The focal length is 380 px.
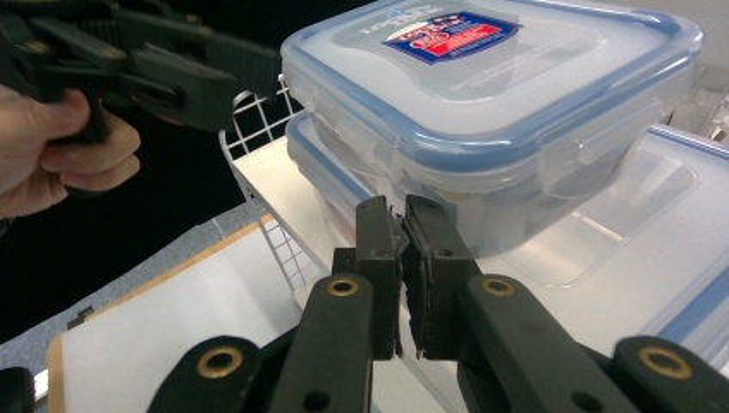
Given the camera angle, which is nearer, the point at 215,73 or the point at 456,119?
the point at 456,119

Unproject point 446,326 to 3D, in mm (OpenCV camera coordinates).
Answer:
(17, 25, 76)

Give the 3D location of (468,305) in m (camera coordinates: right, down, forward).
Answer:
(0.019, 0.018, 0.066)

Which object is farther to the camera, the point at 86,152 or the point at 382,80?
the point at 86,152

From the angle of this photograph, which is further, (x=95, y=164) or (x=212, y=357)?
(x=95, y=164)

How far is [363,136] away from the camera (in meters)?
0.11

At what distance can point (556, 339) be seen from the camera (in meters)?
0.05

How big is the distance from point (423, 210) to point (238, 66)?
138 mm

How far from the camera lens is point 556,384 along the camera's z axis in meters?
0.05

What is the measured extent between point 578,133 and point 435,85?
41 millimetres

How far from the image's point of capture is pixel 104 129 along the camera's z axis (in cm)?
19.0

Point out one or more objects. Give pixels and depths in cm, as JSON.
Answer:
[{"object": "small square blue-rimmed plastic box", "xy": [480, 104], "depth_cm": 9.8}, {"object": "blue-and-red label", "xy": [447, 35], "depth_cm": 15.5}]

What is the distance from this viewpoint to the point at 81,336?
1.526 feet

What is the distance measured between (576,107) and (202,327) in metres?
0.46

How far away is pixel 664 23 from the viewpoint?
0.12 meters

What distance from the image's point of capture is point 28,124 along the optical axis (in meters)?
0.17

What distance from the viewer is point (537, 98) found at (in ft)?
0.32

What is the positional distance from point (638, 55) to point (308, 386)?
125 millimetres
